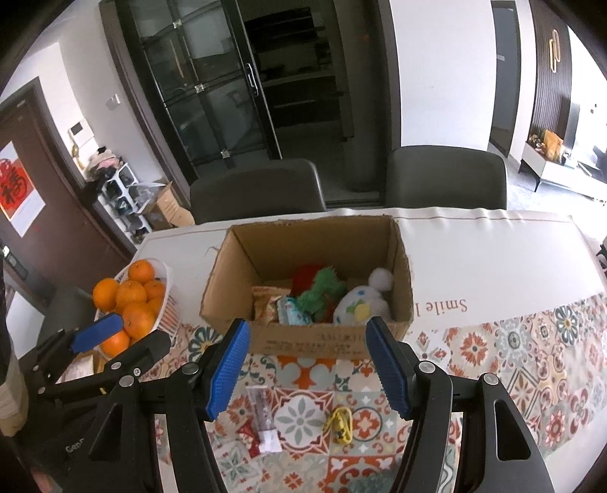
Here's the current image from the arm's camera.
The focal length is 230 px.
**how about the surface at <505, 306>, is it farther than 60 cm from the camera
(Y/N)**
N

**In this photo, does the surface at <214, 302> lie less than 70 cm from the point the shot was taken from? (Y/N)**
Y

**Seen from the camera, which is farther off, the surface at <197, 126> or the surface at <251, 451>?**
surface at <197, 126>

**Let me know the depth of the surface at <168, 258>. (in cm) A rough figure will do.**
56

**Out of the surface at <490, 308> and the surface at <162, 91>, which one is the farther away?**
surface at <162, 91>

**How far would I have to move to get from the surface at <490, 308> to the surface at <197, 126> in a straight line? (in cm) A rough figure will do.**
169

